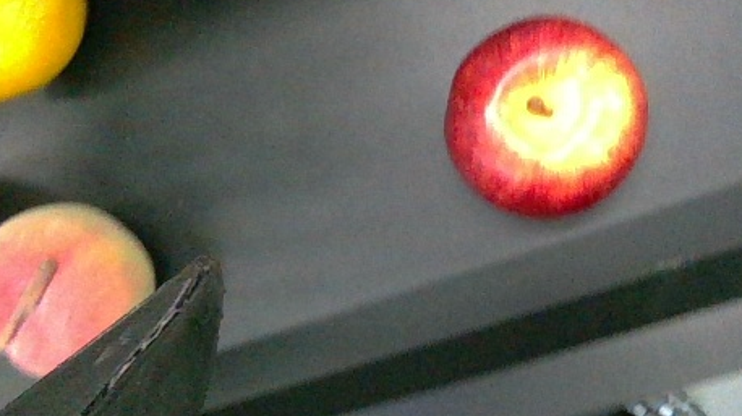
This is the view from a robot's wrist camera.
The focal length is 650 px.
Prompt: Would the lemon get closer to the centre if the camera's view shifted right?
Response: no

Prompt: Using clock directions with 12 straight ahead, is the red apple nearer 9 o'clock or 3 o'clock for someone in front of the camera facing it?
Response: 9 o'clock

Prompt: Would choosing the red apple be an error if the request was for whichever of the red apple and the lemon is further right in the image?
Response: no

